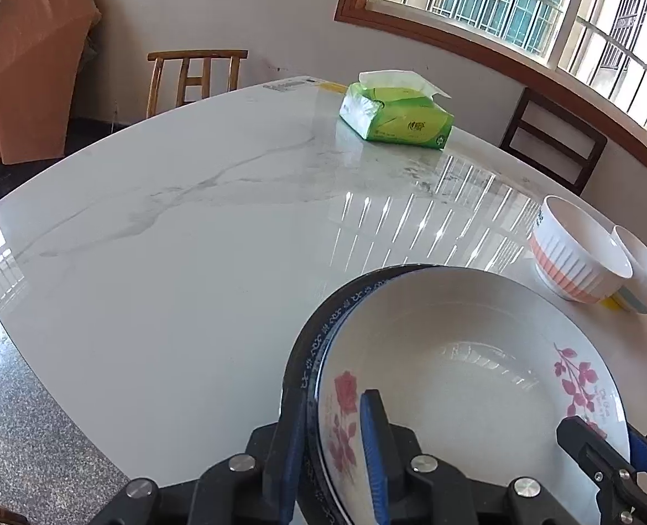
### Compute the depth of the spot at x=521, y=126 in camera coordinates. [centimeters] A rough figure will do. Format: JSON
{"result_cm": 93}

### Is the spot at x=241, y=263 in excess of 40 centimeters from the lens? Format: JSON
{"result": false}

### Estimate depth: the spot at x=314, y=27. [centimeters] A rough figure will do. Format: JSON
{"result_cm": 105}

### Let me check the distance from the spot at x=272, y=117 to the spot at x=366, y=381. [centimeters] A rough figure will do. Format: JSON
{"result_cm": 40}

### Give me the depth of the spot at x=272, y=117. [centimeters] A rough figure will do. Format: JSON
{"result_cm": 43}

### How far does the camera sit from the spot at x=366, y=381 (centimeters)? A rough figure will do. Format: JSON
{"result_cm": 14}

